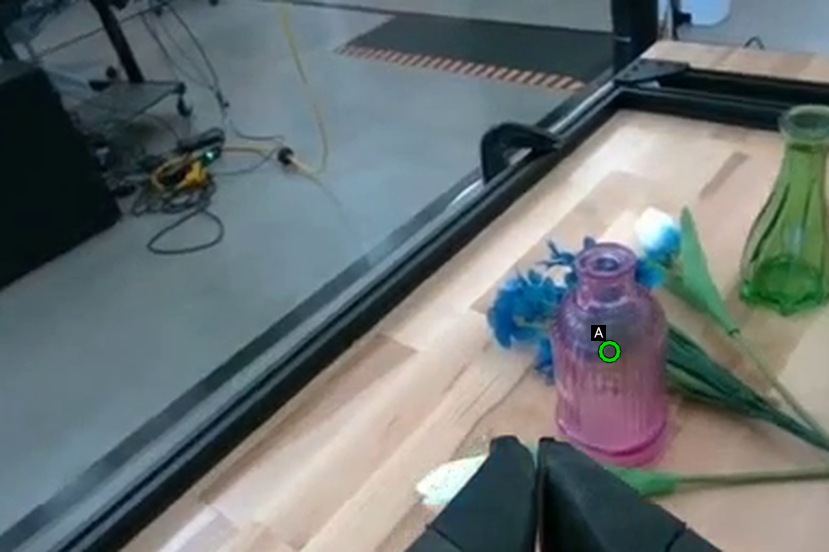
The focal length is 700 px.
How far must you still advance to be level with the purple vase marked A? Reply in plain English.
23.3 cm in the pointing direction.
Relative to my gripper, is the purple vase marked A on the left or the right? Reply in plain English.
Right, no doubt.
